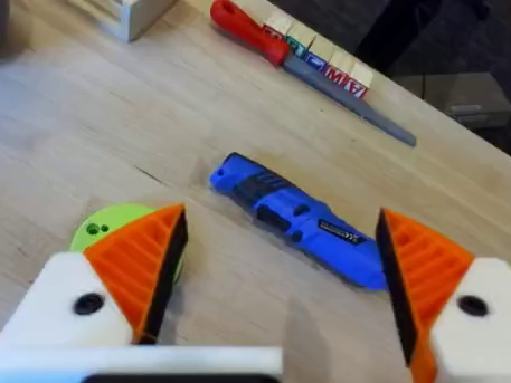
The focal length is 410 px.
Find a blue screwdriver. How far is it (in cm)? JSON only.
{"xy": [295, 218], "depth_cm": 38.4}
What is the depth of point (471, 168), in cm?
56.0
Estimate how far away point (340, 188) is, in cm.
46.6
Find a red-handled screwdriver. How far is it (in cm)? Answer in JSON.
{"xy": [258, 32], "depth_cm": 49.0}
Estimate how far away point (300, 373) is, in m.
0.363
